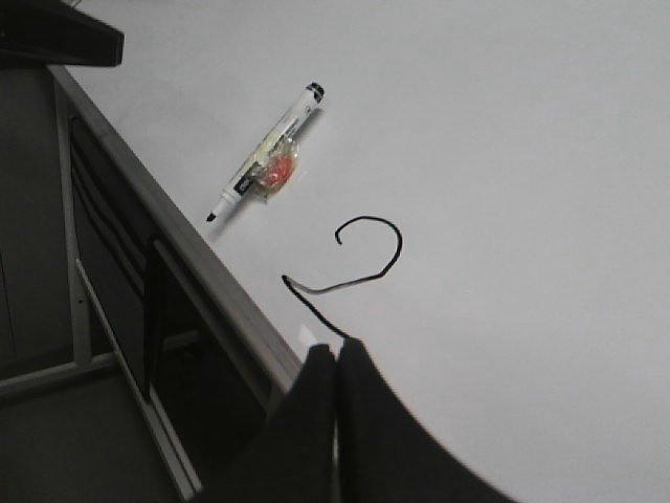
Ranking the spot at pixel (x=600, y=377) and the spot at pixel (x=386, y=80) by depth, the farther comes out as the spot at pixel (x=386, y=80).
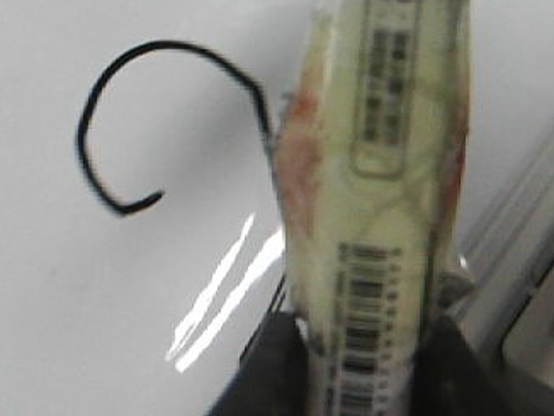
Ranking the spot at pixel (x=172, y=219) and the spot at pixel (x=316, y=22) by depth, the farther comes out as the spot at pixel (x=172, y=219).
